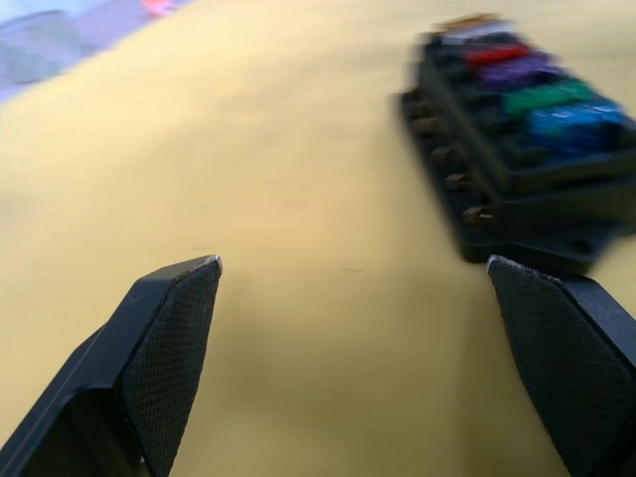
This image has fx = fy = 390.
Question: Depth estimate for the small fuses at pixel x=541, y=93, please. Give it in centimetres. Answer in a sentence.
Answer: The depth of the small fuses at pixel x=541, y=93 is 10.6 centimetres.

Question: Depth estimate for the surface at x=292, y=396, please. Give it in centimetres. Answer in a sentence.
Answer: The depth of the surface at x=292, y=396 is 8.7 centimetres.

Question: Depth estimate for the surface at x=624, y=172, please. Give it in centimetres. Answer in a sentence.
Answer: The depth of the surface at x=624, y=172 is 9.4 centimetres.

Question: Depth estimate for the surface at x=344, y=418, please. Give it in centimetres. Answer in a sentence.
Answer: The depth of the surface at x=344, y=418 is 8.3 centimetres.

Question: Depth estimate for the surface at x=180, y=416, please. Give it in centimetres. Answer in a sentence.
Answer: The depth of the surface at x=180, y=416 is 7.4 centimetres.

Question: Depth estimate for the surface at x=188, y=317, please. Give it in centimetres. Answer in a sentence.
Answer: The depth of the surface at x=188, y=317 is 7.8 centimetres.

